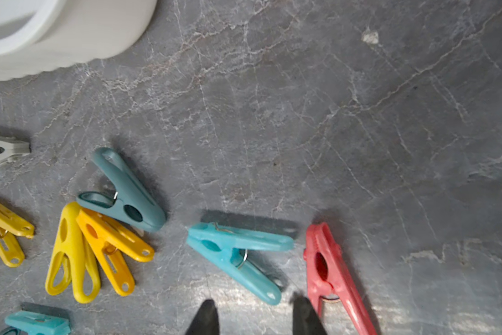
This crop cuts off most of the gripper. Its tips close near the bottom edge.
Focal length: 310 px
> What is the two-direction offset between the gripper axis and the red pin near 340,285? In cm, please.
Right by 3.9 centimetres, then down by 2.3 centimetres.
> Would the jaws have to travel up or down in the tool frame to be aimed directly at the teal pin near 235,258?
Down.
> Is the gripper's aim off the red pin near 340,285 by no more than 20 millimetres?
No.
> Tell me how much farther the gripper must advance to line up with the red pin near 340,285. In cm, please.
Approximately 3.2 centimetres.
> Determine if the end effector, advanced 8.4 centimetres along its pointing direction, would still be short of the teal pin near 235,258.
No.
